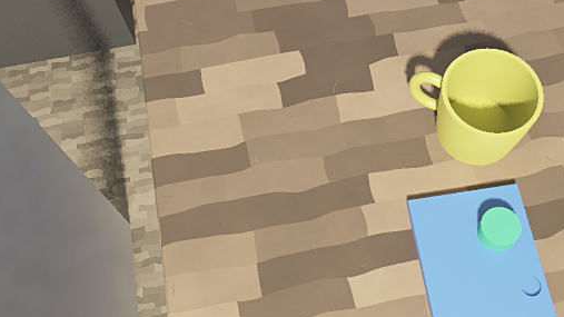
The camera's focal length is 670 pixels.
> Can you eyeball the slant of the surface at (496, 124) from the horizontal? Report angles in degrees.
~0°
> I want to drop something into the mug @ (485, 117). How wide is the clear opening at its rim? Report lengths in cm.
~7.8 cm
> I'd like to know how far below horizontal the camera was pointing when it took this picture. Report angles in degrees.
~67°
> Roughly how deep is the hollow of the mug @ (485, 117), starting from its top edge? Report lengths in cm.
~7.1 cm
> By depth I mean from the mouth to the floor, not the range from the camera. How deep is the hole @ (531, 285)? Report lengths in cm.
~0.3 cm
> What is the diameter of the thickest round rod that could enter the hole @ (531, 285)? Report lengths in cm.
~1.7 cm
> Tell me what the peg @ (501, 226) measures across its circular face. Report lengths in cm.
~3.3 cm
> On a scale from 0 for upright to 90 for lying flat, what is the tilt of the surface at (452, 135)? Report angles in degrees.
~4°
